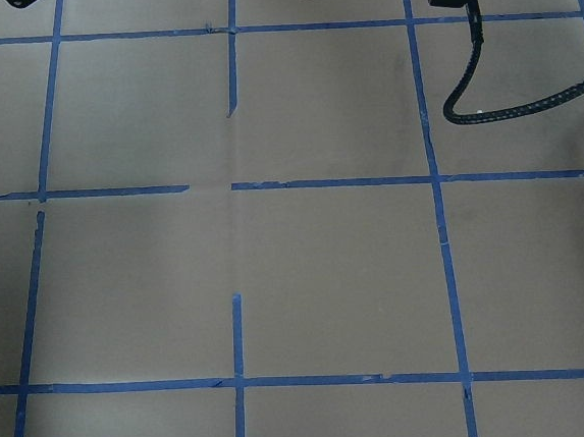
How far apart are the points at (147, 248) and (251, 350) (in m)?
0.177
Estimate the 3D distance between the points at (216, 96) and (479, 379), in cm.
46.9
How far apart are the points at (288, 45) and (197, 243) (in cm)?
30.8
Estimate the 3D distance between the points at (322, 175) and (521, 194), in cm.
23.9
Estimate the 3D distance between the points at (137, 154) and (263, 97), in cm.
18.3
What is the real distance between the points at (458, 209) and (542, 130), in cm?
15.9
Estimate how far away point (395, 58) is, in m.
0.947
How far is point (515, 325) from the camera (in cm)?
79.7
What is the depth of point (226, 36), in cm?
98.1
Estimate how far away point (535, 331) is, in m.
0.793
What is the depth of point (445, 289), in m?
0.819
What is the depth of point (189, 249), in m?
0.857
